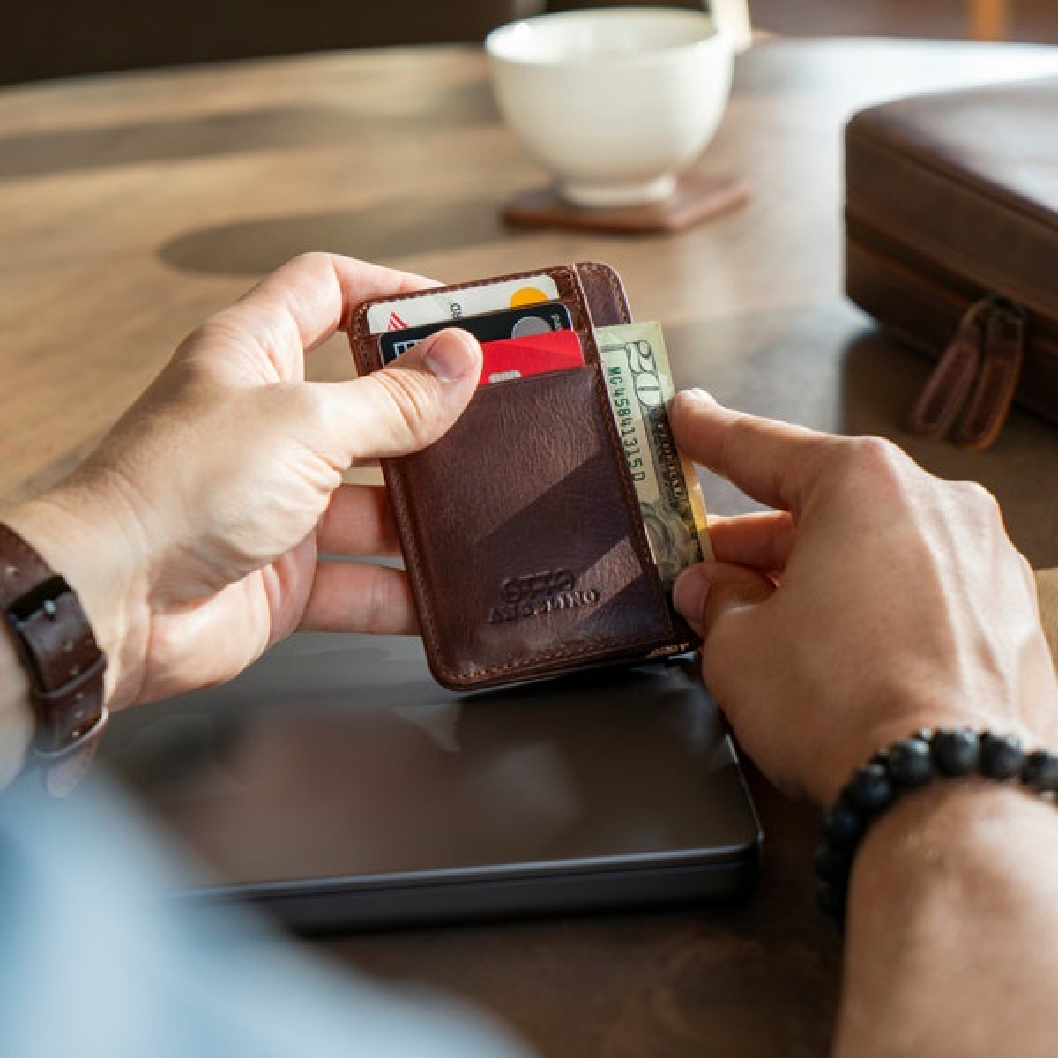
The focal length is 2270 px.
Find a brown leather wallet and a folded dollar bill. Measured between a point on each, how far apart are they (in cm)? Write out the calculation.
Brown leather wallet: pixel (529, 517), depth ≈ 64.5 cm
Folded dollar bill: pixel (653, 443), depth ≈ 66.4 cm
Difference across the image ≈ 4.2 cm
Depth difference = 66.4 − 64.5 = 1.9 cm
Straight-line distance = √(difference across the image² + depth difference²) = √(4.2² + 1.9²) = 4.6 cm
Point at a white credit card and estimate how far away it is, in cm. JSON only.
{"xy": [459, 302], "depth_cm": 66.7}
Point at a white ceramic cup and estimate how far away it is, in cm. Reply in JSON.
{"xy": [612, 96], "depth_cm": 93.4}
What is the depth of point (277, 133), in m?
1.182
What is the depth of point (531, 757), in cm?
59.6
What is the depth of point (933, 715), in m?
0.562
